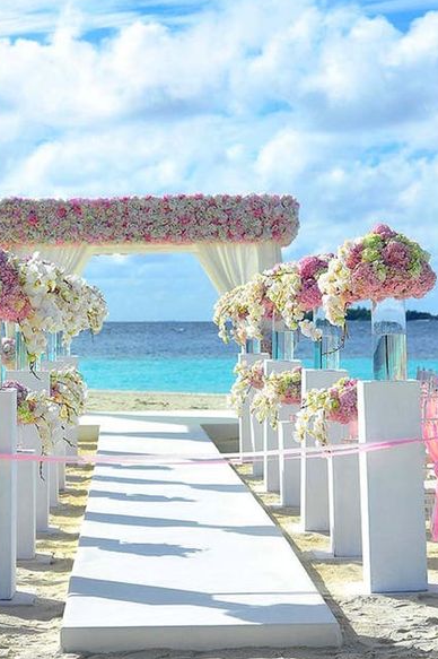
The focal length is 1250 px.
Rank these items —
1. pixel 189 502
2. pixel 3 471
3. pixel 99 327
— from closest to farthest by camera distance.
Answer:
pixel 3 471, pixel 189 502, pixel 99 327

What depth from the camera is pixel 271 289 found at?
35.3 feet

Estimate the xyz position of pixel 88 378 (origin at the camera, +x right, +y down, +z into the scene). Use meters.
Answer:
(-4.61, 1.71, 44.25)

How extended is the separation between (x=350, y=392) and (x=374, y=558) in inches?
53.3

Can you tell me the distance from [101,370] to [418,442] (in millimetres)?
41303

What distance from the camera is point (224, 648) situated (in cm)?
555

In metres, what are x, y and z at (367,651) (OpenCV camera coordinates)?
(0.63, 1.37, 5.52)

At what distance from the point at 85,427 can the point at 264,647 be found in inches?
433

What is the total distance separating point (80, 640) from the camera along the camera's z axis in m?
5.47

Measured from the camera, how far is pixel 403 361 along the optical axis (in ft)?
23.2

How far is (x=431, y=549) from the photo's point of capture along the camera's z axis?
27.4 ft

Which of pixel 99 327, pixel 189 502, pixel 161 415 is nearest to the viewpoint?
pixel 189 502

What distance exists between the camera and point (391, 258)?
726cm

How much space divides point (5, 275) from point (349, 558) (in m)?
2.81

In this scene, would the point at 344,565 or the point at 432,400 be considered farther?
the point at 432,400

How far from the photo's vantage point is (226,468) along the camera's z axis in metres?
11.4

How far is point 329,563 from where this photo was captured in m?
7.86

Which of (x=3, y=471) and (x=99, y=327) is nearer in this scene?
(x=3, y=471)

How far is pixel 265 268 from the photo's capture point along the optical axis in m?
18.5

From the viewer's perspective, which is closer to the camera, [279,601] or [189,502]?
[279,601]

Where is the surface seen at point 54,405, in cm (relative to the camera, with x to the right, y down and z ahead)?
(-117, 54, 893)

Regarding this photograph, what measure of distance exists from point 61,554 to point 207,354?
46.8 m

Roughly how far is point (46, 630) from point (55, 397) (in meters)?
2.96
